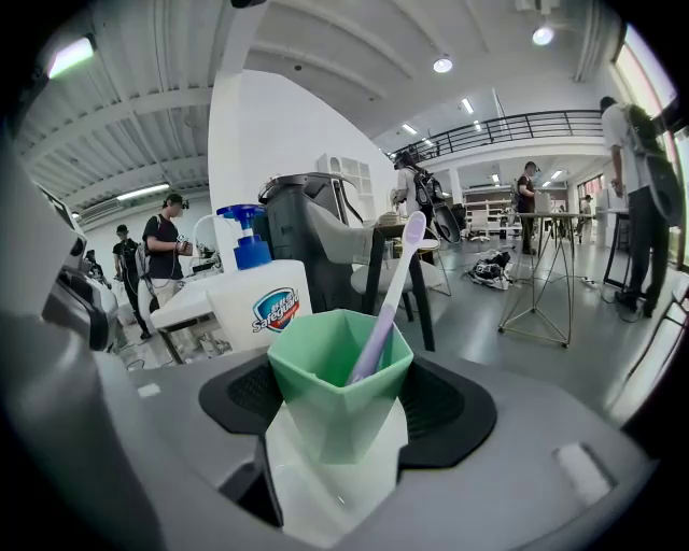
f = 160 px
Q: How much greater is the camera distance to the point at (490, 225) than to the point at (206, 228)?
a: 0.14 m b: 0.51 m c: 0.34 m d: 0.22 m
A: b
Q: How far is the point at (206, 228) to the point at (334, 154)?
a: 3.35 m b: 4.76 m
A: a
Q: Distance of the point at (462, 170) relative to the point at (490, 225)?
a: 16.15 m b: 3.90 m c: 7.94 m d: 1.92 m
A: d
